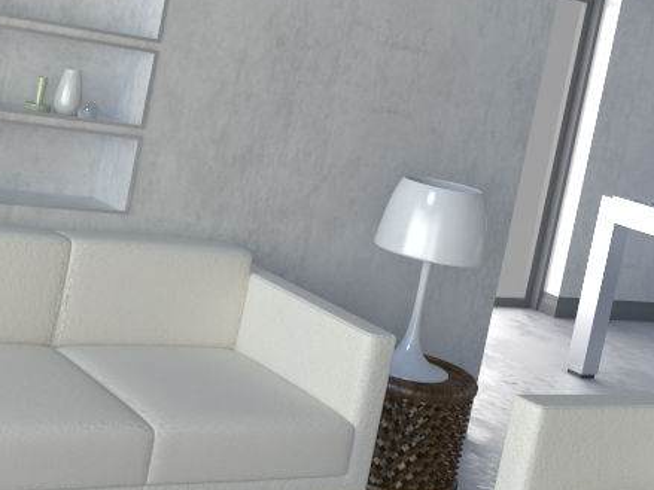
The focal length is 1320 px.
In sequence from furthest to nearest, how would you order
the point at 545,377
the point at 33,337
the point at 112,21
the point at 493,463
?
the point at 545,377 → the point at 493,463 → the point at 112,21 → the point at 33,337

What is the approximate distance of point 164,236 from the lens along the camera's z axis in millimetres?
3912

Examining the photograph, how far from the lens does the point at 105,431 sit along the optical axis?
9.79 feet

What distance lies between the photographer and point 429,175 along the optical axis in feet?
14.5

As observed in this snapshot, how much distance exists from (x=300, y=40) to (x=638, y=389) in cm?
279

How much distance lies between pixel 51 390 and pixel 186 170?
0.99 metres

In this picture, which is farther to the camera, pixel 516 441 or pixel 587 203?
pixel 587 203

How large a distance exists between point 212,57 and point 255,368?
92cm

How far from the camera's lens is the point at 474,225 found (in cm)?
392

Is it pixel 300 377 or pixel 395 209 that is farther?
pixel 395 209

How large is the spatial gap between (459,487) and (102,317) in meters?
1.32

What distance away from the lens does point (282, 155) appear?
4070mm

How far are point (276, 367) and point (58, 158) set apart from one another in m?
0.90

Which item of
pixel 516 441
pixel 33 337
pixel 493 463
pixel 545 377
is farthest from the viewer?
pixel 545 377

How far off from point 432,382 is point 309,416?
0.76 meters

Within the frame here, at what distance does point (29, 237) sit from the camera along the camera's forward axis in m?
3.42

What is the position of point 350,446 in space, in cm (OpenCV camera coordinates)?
(6, 50, 340)

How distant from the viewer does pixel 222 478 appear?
3.19 metres

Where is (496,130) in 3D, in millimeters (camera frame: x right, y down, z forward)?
(586, -396, 4539)

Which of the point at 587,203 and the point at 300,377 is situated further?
the point at 587,203

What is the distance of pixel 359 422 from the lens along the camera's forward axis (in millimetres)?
3409

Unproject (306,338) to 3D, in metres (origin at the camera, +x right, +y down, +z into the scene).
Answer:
(-0.06, 0.25, 3.59)

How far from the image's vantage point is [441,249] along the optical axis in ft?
12.7
